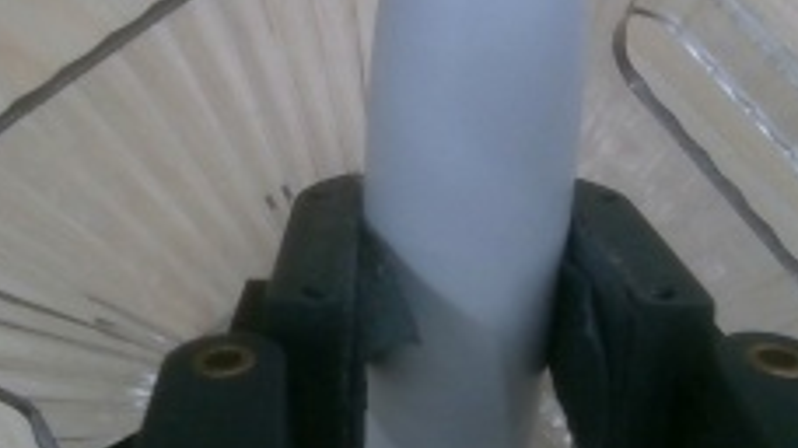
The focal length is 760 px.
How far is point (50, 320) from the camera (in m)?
0.186
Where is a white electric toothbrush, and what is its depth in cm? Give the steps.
Location: (467, 201)
Edges: (364, 179), (571, 190)
Apparent size = √((571 - 364)² + (190 - 179)²) = 207 px
True size ≈ 2.3 cm
Distance from the camera = focal length × true size / apparent size = 760 × 2.3 / 207 = 8.4 cm
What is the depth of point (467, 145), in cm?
8.0
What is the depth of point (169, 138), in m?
0.199
